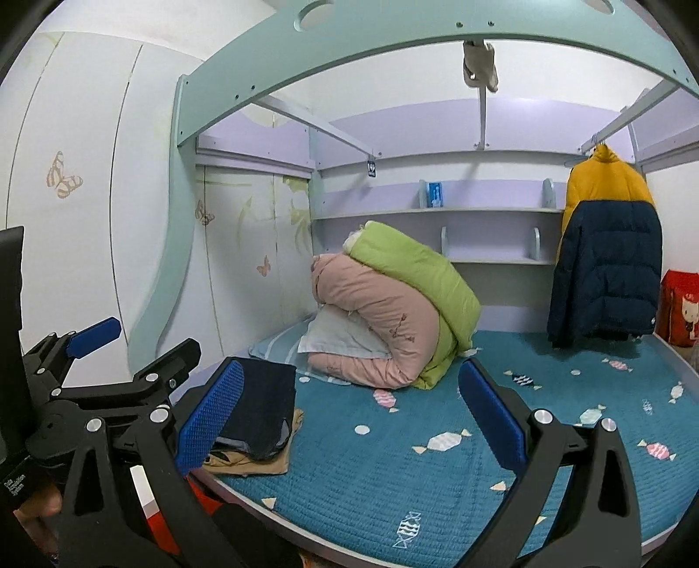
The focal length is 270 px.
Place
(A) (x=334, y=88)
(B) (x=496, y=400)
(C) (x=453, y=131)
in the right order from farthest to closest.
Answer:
(A) (x=334, y=88)
(C) (x=453, y=131)
(B) (x=496, y=400)

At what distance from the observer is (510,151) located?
102.0cm

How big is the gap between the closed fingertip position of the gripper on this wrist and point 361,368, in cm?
81.1

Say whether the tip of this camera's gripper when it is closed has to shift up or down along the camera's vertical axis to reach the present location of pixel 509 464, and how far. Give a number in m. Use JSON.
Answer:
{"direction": "down", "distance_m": 0.020}

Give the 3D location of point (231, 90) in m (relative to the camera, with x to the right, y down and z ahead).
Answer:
(-0.319, -0.526, 0.536)

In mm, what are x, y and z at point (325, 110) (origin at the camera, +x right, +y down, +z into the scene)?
(-141, -1034, 1355)

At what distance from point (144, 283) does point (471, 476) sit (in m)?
1.07

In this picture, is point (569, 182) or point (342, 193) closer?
point (569, 182)

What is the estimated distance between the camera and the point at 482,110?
0.64 m

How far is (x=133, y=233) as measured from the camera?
63.3 centimetres

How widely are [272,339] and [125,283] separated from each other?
682mm

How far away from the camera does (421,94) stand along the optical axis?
3.613 ft

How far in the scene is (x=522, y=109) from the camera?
2.923ft

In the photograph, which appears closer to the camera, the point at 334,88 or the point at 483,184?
the point at 483,184

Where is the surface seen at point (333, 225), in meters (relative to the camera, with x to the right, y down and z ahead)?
(-0.090, -0.338, 1.513)

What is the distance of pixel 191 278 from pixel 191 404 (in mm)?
938

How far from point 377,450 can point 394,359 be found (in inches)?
13.01

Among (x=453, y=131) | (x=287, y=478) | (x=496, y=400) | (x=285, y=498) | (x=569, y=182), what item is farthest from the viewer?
(x=453, y=131)

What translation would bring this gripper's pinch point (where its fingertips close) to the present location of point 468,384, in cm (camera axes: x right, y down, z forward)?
(5.0, 0.6, -2.7)

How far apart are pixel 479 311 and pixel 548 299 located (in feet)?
1.50

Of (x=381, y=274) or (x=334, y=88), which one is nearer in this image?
(x=381, y=274)

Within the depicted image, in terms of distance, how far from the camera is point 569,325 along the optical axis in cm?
78.1

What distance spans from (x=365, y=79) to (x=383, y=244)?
3.378 ft

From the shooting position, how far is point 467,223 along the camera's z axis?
116.6 centimetres

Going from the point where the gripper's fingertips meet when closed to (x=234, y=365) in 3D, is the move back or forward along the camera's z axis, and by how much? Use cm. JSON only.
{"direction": "back", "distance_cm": 2.4}

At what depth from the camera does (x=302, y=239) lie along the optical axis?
1451 millimetres

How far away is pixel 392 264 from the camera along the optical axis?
952mm
